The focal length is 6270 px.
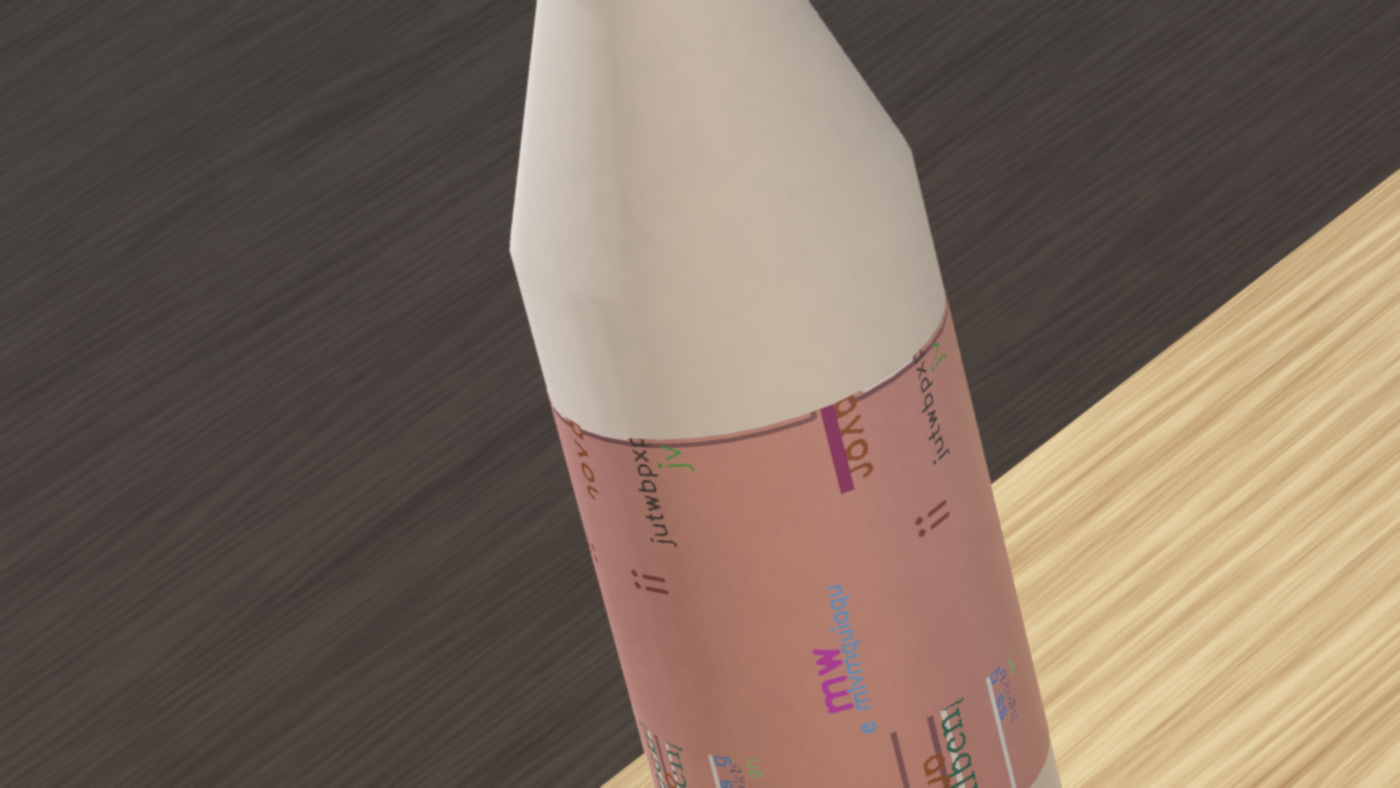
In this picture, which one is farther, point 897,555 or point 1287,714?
point 1287,714

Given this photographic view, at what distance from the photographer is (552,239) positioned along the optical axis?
2.934ft

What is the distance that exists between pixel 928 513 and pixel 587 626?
2269 millimetres

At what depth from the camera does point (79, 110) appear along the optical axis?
13.004 feet

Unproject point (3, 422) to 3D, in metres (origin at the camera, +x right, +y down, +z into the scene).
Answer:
(-0.396, 0.016, 3.564)

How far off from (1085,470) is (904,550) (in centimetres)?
20.9

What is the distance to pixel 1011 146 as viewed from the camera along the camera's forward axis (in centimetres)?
358.3

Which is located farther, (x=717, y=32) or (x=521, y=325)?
(x=521, y=325)

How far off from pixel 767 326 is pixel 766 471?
23mm

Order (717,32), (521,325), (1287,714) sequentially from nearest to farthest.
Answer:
(717,32) < (1287,714) < (521,325)

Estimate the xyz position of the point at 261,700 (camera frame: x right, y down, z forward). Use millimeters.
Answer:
(-223, 156, 3185)

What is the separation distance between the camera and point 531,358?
347.7 cm

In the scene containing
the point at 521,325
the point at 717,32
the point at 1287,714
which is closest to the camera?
the point at 717,32

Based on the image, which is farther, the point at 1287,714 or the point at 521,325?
the point at 521,325

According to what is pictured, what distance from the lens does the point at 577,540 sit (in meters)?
3.264

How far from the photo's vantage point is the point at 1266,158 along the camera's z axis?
11.446ft

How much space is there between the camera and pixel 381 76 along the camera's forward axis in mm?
3898

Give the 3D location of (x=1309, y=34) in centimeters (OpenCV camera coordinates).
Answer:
(35.3, -20.8, 362.7)

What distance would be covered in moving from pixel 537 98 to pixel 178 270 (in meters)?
2.820

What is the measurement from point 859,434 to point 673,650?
1.79 inches

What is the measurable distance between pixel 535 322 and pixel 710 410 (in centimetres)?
3.2

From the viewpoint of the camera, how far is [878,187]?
0.894m

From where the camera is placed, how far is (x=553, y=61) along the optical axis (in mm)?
889
